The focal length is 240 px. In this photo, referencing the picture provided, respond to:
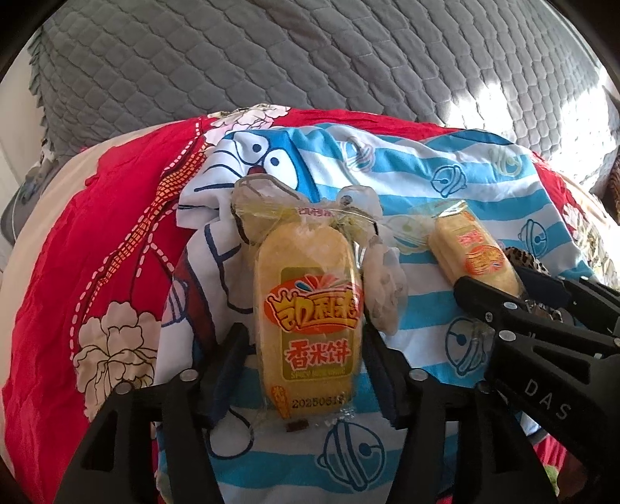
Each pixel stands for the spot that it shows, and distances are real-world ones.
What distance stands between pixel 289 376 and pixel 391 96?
470 millimetres

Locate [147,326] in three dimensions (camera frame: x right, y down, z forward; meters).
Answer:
(-0.093, 0.035, 0.114)

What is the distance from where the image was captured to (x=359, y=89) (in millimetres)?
325

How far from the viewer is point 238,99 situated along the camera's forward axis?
1.000 ft

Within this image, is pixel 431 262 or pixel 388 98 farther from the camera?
pixel 388 98

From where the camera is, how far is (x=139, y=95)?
0.240 m

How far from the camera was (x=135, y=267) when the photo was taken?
0.413 feet

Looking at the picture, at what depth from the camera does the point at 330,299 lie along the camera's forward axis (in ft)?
0.263

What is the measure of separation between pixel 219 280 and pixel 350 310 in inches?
2.14

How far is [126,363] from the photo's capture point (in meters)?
0.102

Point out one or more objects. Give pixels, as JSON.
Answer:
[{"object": "red floral sheet", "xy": [97, 271]}, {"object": "grey quilted cover", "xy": [310, 58]}, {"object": "blue-striped cartoon cloth", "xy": [426, 182]}]

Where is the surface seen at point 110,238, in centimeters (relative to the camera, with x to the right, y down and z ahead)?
(-15.1, -2.1, 13.6)

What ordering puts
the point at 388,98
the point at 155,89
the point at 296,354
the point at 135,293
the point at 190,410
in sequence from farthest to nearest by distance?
the point at 388,98 > the point at 155,89 > the point at 135,293 > the point at 296,354 > the point at 190,410

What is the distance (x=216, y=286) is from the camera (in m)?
0.094

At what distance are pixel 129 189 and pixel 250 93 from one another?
26.0cm

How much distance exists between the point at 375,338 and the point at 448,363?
0.176 feet

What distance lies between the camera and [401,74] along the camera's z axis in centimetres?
30.6

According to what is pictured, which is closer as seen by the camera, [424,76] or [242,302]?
[242,302]
